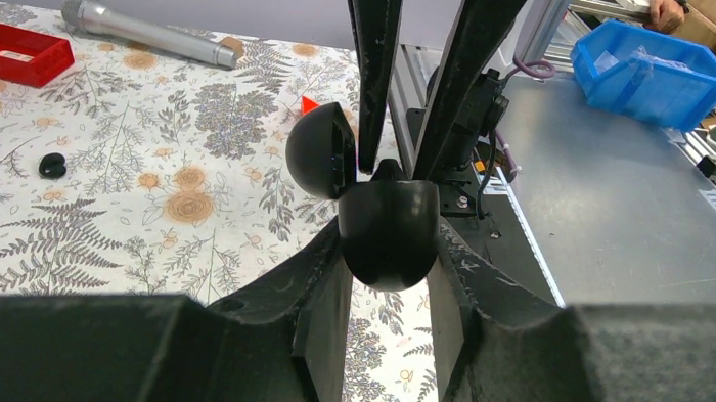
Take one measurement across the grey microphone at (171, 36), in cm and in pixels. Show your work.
Real size ≈ 23.4 cm
Edge pixels: (62, 11), (237, 52)
Apparent size = √((237 − 62)² + (52 − 11)²) = 180 px
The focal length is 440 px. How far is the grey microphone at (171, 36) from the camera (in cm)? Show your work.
Distance from the camera = focal length × real size / apparent size = 440 × 23.4 / 180 = 57.2 cm
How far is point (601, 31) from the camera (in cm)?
82.8
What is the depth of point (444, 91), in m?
0.132
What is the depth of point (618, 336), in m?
0.033
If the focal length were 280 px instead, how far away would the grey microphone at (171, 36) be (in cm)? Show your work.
Distance from the camera = focal length × real size / apparent size = 280 × 23.4 / 180 = 36.4 cm
